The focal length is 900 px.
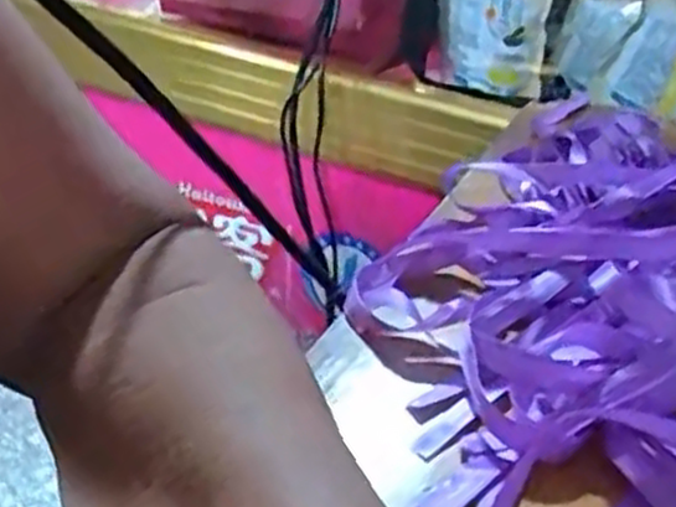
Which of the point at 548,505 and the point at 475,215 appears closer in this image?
the point at 548,505

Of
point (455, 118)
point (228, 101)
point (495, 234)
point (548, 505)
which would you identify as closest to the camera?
point (548, 505)

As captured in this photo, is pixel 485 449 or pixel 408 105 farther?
pixel 408 105

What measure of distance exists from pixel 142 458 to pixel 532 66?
46.8 centimetres

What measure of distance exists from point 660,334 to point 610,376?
0.075 ft

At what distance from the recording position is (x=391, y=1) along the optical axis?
26.13 inches

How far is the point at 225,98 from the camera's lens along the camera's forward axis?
68.1 cm

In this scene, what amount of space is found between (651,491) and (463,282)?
129mm

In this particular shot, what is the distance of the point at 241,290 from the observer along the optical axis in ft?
0.853

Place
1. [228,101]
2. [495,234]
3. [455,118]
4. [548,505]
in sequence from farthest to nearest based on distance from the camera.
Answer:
[228,101]
[455,118]
[495,234]
[548,505]

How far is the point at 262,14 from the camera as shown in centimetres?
65.5

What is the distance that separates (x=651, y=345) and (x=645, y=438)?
0.112 ft

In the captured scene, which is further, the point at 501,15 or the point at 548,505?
the point at 501,15

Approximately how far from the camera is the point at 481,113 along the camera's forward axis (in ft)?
1.920

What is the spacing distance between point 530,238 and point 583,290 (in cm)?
3.7

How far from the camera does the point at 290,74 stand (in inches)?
25.43

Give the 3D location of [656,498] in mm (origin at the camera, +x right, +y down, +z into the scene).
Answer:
(92, 71, 259)

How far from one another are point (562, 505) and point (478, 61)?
0.408 m

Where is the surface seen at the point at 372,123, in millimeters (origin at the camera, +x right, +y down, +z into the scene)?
(24, -89, 614)

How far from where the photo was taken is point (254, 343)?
24.2cm

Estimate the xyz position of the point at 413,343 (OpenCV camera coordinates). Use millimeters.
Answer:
(27, 33, 325)

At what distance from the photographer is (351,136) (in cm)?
62.3

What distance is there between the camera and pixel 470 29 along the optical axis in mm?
609
